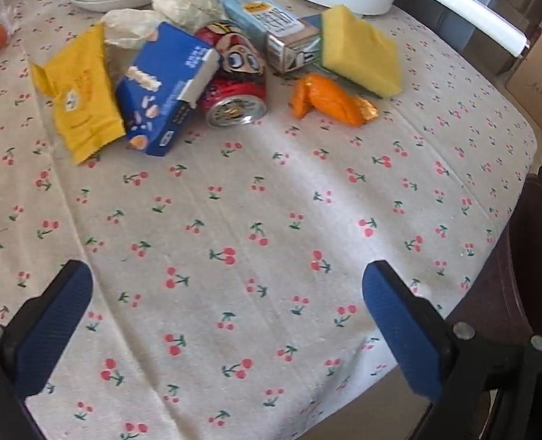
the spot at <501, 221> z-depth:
10.1 inches
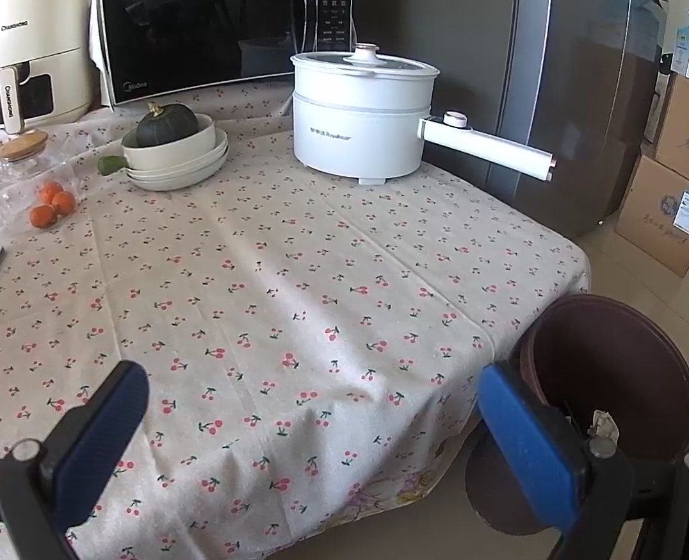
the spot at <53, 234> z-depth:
17.1 inches
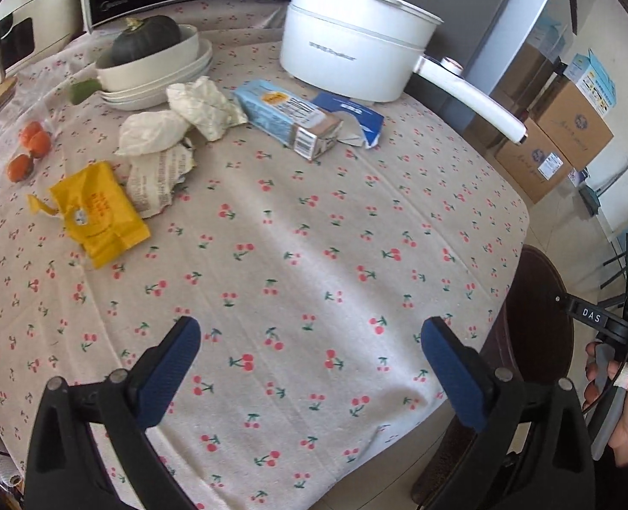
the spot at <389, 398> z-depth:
6.7 inches
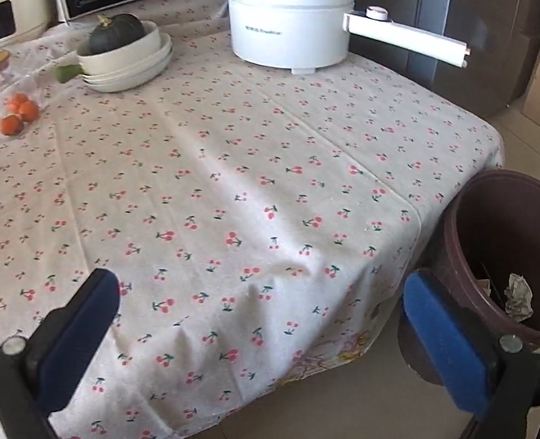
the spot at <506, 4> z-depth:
22.6 inches
